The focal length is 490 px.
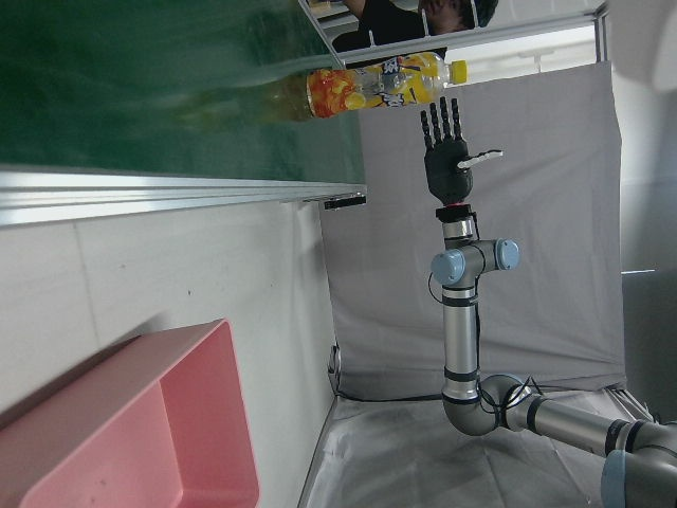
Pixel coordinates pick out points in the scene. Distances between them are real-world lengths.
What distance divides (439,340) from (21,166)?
1.558 meters

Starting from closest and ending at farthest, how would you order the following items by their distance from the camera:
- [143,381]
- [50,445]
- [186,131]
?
[186,131], [50,445], [143,381]

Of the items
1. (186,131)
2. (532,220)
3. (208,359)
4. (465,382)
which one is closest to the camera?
(186,131)

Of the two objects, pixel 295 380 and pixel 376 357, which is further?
pixel 376 357

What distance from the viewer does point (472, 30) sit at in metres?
1.488

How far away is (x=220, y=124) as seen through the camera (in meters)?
0.357

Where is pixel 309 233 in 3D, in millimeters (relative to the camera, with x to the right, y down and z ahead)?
(-93, -62, 1474)

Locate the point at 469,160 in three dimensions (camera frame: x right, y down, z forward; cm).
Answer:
(31.0, -22.5, 117.3)

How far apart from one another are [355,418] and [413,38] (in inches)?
47.07

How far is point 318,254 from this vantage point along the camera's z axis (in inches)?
62.11

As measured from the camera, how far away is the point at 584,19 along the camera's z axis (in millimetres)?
1453

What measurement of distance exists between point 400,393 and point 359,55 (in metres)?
1.100

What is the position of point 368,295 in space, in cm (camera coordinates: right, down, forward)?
(9.7, 14.2, 165.3)

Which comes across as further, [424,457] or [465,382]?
[424,457]

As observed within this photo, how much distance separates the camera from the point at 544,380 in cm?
158.7

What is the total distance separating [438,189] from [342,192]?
389 millimetres

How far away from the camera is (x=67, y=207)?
0.194 m

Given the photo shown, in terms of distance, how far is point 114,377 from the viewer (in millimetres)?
442

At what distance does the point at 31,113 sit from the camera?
17.8 cm

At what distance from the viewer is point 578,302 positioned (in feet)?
5.040

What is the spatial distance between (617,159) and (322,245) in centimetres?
94.6

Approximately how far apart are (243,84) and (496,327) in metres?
1.363

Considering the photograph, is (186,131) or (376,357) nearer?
(186,131)
